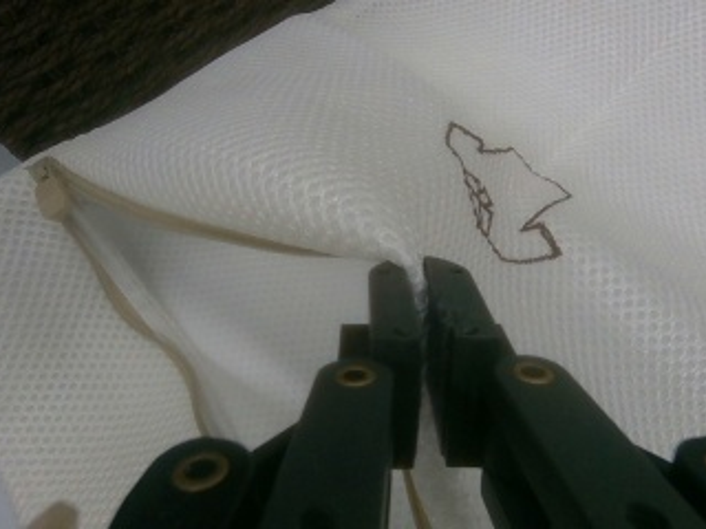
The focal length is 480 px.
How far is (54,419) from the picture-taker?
0.473 ft

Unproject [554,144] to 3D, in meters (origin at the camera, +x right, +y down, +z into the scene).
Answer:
(0.093, -0.055, 0.217)

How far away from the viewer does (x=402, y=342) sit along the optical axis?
81 millimetres

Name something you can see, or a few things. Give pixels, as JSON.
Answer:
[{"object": "mesh bag", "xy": [618, 133]}]

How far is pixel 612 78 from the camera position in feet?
0.733

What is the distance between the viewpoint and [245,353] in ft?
0.555

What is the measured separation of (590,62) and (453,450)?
0.217m

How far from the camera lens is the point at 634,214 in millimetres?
198

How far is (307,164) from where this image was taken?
13.4cm

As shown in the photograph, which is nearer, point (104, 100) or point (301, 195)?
point (301, 195)

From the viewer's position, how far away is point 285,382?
16.5 cm

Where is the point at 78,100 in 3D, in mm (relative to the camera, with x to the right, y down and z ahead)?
(-110, -66, 196)

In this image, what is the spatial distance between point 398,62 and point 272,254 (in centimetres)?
11.6

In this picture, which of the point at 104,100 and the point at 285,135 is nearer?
the point at 285,135

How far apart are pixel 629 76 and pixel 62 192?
0.243 metres

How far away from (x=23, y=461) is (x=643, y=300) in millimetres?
202

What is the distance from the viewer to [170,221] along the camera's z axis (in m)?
0.150

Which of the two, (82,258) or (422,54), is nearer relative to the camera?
(82,258)
